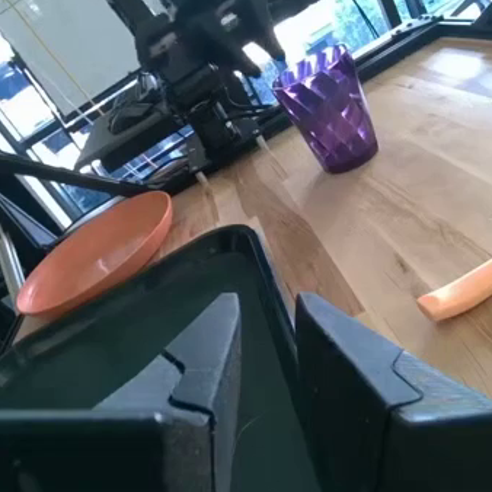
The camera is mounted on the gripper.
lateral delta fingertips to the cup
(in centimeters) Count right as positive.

7.8

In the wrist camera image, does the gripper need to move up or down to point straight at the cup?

up

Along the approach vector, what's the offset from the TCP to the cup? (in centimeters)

38.9

